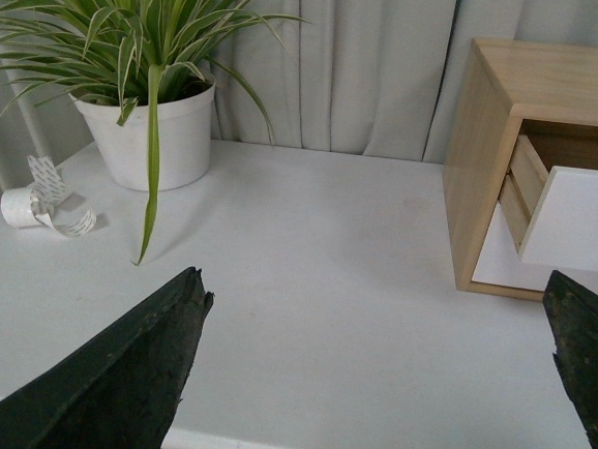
Could you tell me how far to the left or right the drawer seen at (x=585, y=221) is from the fingers?
[1] left 16.2 cm
[2] right 16.2 cm
[2]
what depth is the drawer seen at (x=585, y=221) at
[1] 27.6 cm
[2] 174.2 cm
[3] 94.2 cm
[4] 51.0 cm
[1]
